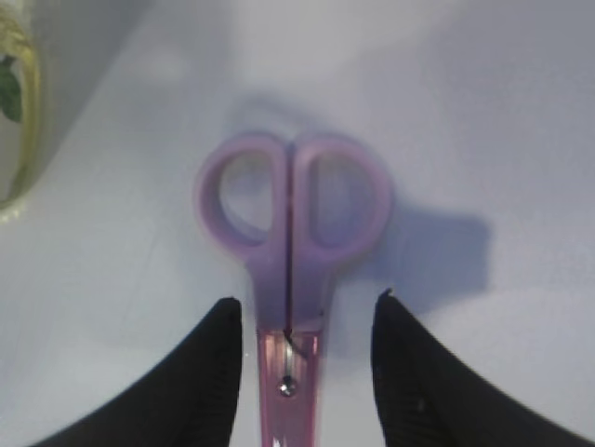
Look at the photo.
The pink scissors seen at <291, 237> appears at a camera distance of 12.9cm.
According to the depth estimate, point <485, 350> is 13.4cm from the camera.
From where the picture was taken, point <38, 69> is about 12.1cm away.
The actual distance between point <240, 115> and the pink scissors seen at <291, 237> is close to 3.7cm.
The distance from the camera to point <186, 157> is 12.7cm.
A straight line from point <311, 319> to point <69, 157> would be 8.2cm long.
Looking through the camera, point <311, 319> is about 13.2cm away.
